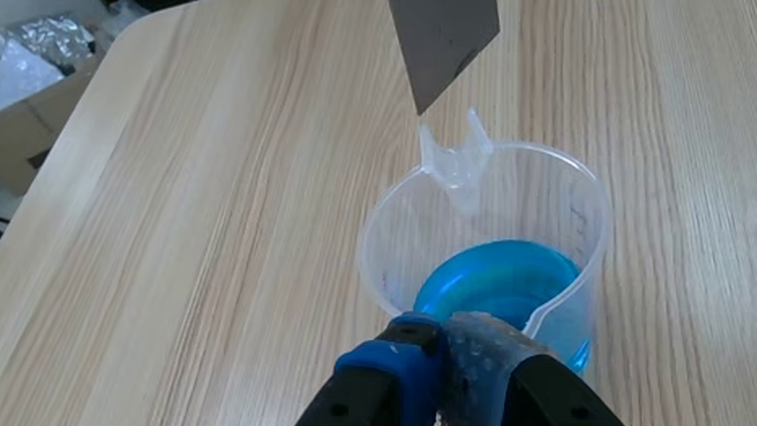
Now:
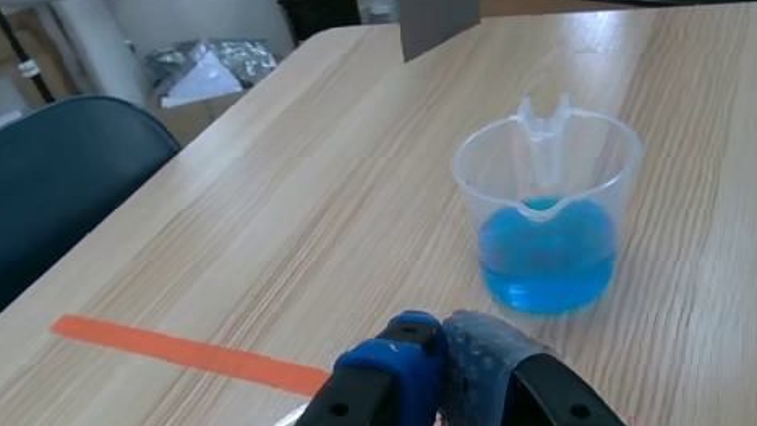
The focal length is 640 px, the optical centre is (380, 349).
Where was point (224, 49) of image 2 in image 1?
[26, 33]
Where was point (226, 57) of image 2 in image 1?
[31, 42]
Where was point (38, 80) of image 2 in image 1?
out of view
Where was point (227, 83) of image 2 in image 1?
[43, 73]
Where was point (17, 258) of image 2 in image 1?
out of view
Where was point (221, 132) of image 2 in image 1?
[43, 199]
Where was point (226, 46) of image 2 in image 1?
[27, 29]
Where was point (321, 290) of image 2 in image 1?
[232, 424]
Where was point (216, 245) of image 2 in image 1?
[81, 378]
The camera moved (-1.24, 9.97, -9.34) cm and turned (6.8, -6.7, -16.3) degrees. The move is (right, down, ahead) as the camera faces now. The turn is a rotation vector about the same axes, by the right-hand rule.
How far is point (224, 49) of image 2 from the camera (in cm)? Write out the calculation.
In image 1: (26, 33)
Lens distortion: small
With the camera's turn undone = (26, 33) rotated by (-6.8, 6.7, 16.3) degrees = (214, 67)
Parallax in y = 67 - 49 = 18 px
Pixels from centre = 67 - 349 = -282 px
Depth = (focal length * move down - pixels from centre * move ahead) / parallax = (640 * 9.97 - (-282) * (-9.34)) / 18 = (6380.8 - 2633.88) / 18 = 3746.92 / 18 = 208.2 cm
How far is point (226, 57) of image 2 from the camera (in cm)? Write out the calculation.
In image 1: (31, 42)
Lens distortion: small
With the camera's turn undone = (31, 42) rotated by (-6.8, 6.7, 16.3) degrees = (215, 75)
Parallax in y = 75 - 57 = 18 px
Pixels from centre = 75 - 349 = -274 px
Depth = (focal length * move down - pixels from centre * move ahead) / parallax = (640 * 9.97 - (-274) * (-9.34)) / 18 = (6380.8 - 2559.16) / 18 = 3821.64 / 18 = 212.3 cm
